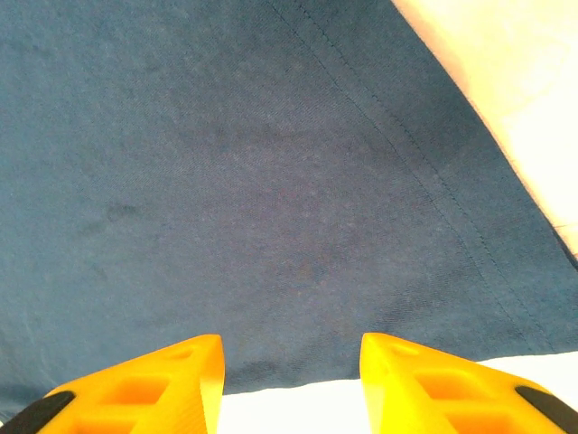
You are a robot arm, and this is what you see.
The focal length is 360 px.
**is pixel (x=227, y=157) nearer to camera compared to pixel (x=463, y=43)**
no

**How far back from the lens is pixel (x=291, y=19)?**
around 111 millimetres

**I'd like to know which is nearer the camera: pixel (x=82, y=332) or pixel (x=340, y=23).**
pixel (x=340, y=23)

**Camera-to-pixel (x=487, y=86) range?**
around 101 millimetres

